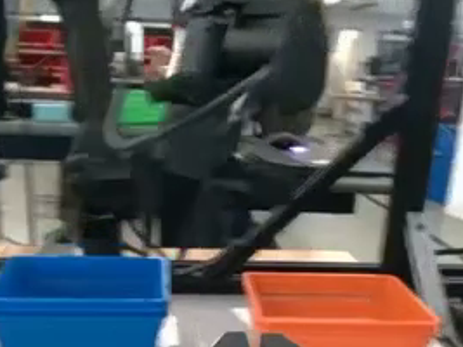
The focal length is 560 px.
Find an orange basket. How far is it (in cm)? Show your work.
Location: (351, 340)
Endpoints: (254, 327), (436, 331)
Size in the image = √((436 - 254)² + (331 - 327)²) = 182 px
Real size ≈ 14.7 cm
Depth = focal length × real size / size in the image = 560 × 14.7 / 182 = 45.2 cm
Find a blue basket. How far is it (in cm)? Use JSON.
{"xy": [73, 306], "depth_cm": 44.4}
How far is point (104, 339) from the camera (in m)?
0.463
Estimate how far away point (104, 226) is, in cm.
63.3
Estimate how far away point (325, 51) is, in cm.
41.5
